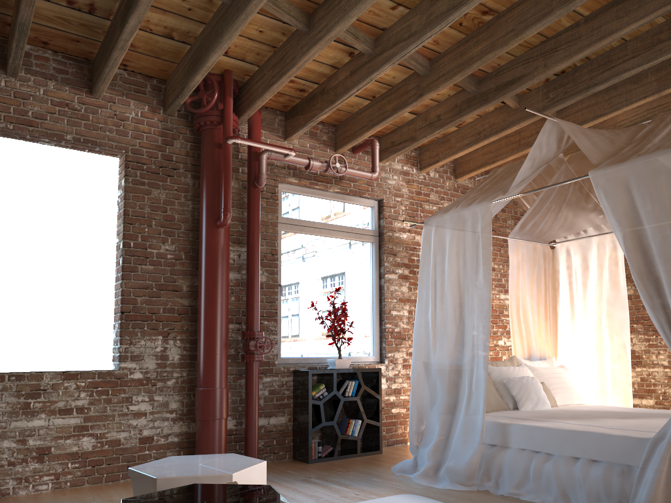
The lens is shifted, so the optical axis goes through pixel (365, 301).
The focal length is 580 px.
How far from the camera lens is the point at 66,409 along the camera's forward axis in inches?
172

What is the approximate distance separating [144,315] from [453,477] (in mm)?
2789

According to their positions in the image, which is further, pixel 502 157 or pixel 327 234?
pixel 502 157

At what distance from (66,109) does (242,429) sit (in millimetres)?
3021

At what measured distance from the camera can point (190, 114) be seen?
5146 mm

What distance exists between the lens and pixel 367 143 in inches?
234

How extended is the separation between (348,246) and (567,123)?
2696 millimetres

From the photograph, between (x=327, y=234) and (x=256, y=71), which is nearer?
(x=256, y=71)

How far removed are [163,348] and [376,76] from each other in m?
2.81

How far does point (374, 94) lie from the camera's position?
5.42 m

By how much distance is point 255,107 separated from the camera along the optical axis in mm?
4977

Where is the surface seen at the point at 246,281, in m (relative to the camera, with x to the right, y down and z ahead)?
(-1.04, -0.18, 5.13)

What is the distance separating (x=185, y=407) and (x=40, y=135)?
2.43 meters

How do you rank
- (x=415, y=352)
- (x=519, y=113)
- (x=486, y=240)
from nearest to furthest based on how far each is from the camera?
(x=486, y=240), (x=415, y=352), (x=519, y=113)

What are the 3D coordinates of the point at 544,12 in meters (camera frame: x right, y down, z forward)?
(1.22, -1.98, 3.94)

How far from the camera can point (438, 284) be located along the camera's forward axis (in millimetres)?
4648

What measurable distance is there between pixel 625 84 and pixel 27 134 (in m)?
5.11

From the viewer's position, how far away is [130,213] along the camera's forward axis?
477cm

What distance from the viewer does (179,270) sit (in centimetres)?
498

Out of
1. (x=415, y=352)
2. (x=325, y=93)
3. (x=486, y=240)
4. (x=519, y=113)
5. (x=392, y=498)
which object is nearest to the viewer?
(x=392, y=498)

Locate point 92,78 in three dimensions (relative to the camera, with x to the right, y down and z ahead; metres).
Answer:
(-2.21, -1.81, 4.68)

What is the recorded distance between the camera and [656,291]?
3.38 metres

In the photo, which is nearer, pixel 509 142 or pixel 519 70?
pixel 519 70
